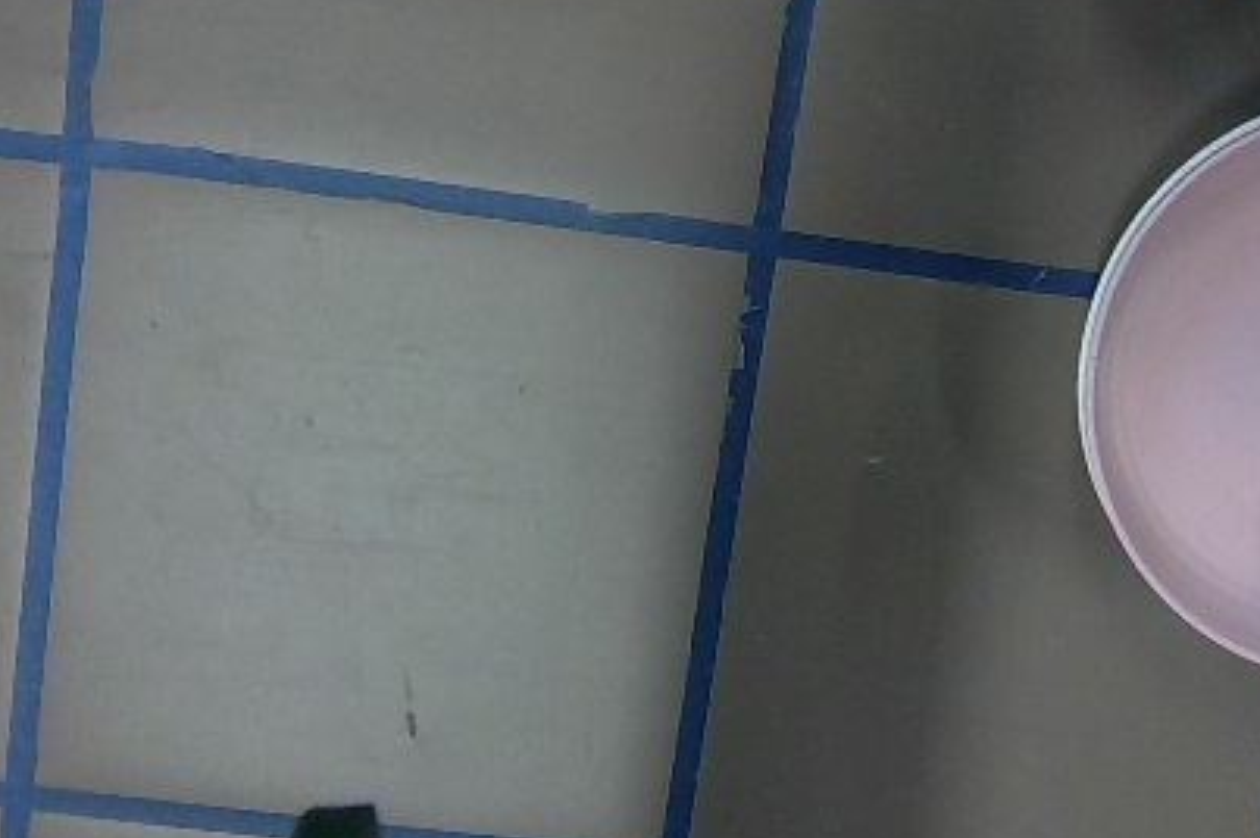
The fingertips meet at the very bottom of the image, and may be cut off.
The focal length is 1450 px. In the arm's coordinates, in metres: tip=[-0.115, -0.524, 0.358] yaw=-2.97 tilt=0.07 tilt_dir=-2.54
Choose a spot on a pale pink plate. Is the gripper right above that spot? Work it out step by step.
Pale pink plate: at (1233, 492)
Spot straight below the gripper: (685, 384)
Error right in the picture: about 0.201 m
Error up in the picture: about -0.045 m
Picture right, in the arm's axes = (cos(yaw), sin(yaw)) = (cos(-2.97), sin(-2.97)) = (-0.985, -0.171)
Picture up, in the arm's axes = (-sin(yaw), cos(yaw)) = (0.171, -0.985)
Move = error right * picture right + error up * picture up = 0.201 * (-0.985, -0.171) + (-0.045) * (0.171, -0.985) = (-0.206, 0.010) m
New position = tip + move = (-0.115, -0.524) + (-0.206, 0.010) = (-0.321, -0.514) m
Distance to move = sqrt((-0.206)^2 + 0.010^2) = 0.206 m
Lined up (within 0.02 m)? 0.206 >= 0.02, so no
